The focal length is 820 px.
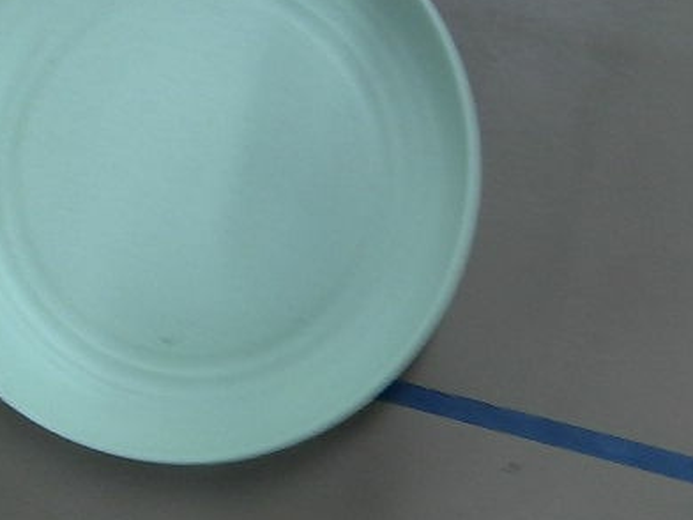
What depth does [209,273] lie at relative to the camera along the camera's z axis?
336mm

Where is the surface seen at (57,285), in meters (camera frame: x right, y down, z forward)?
(-0.119, 0.011, 0.338)

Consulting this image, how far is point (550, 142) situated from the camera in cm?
34.0

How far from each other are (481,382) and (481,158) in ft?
0.306

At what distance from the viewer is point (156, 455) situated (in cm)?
32.0

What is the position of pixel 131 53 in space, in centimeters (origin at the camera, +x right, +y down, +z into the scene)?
(-8.9, -8.5, 34.3)

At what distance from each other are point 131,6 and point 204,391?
0.529 feet

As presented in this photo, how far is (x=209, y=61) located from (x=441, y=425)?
178 millimetres

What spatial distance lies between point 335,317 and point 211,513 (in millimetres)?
98

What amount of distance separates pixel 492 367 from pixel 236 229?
0.120 m

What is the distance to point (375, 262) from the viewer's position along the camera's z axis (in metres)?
0.330

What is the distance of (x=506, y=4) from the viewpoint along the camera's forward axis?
34.6 centimetres

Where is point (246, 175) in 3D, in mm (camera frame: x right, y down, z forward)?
(-41, -34, 338)

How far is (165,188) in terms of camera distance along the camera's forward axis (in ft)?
1.115

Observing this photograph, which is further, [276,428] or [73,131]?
[73,131]

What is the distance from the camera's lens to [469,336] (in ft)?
1.103

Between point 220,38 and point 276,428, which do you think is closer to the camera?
point 276,428

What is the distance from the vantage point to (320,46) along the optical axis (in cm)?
33.8

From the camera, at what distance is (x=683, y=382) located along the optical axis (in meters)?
0.328

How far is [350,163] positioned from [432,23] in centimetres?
6.2
